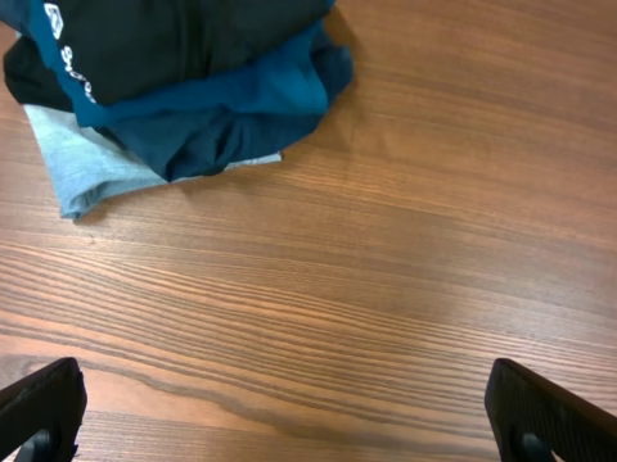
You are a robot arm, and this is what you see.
Using depth, how far is the spot at pixel (49, 127) from the spot at pixel (81, 164) (millimetres)? Leave out the unit.
Answer: 52
How far does the spot at pixel (304, 46) sit from the spot at pixel (328, 408) (millimetres)? Leave out the unit.
Answer: 364
How much more remote from the camera is the spot at pixel (401, 163) than the spot at pixel (49, 127) (millimetres)? Leave out the unit.
Answer: 104
Say the depth of the spot at pixel (540, 171). I need it in millimetres. Leave out the unit.
Answer: 527
Give me the depth of the spot at pixel (449, 86). I need it in millimetres. Leave out the unit.
Answer: 520
Find the distance between the spot at pixel (81, 164) and the camera. I need it in millimetres. Leave out the unit.
Answer: 387
